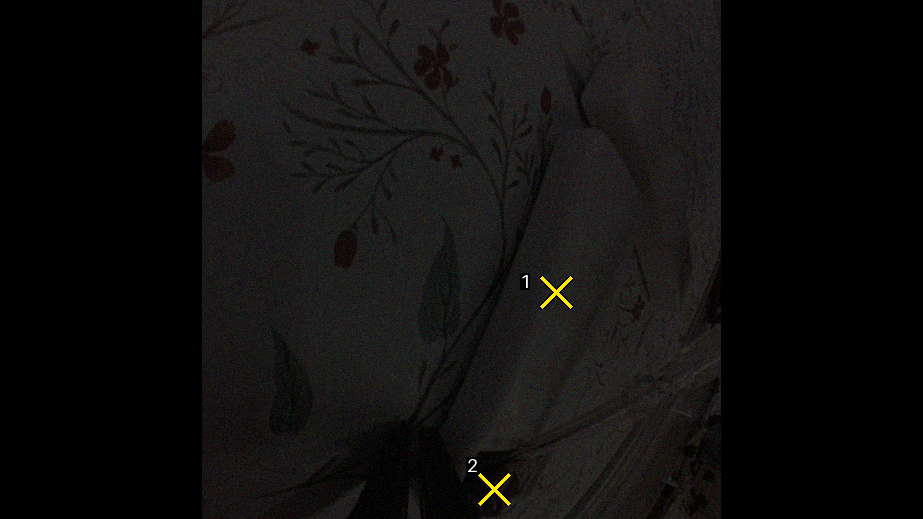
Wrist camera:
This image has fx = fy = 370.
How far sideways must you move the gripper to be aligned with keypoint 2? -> Right: 1.0 inches.
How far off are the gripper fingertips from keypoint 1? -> 2.2 inches.
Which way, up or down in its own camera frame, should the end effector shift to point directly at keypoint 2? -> Down.
